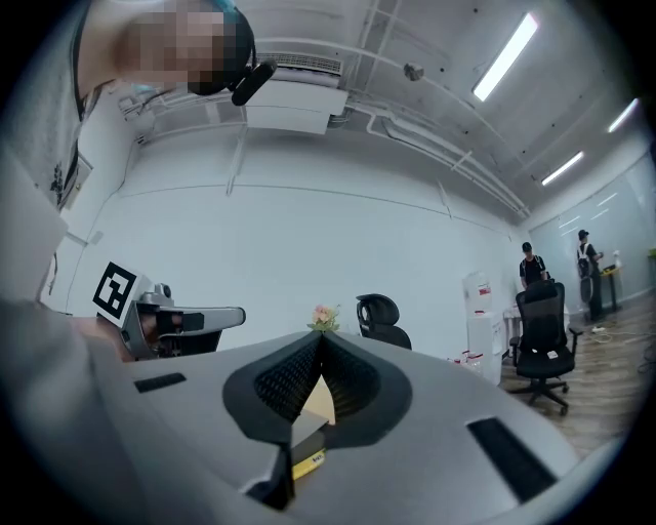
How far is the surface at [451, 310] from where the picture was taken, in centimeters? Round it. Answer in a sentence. Measured from the camera, the surface at [451, 310] is 130 cm away.
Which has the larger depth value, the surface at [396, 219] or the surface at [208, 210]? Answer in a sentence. Between the surface at [208, 210] and the surface at [396, 219], the one that lies farther from the camera is the surface at [396, 219].
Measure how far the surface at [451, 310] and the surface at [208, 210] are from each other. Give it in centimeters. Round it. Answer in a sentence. The surface at [451, 310] and the surface at [208, 210] are 251 cm apart.
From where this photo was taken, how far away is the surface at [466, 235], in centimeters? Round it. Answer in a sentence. The surface at [466, 235] appears at a camera distance of 174 cm.
